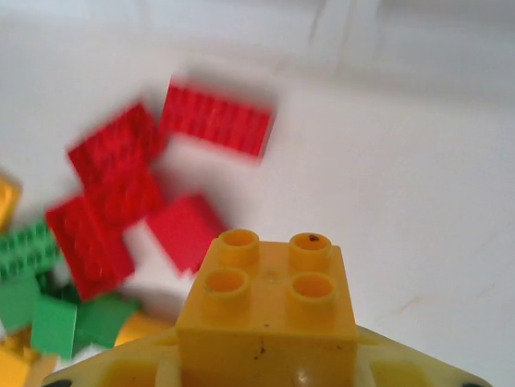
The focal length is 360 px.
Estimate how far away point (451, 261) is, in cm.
21.5
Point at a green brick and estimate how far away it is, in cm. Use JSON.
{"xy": [27, 251], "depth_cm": 24.7}
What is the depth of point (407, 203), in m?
0.21
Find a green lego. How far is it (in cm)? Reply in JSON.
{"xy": [15, 297], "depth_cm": 24.7}
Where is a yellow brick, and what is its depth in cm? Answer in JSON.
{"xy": [17, 369], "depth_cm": 24.6}
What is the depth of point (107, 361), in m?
0.07
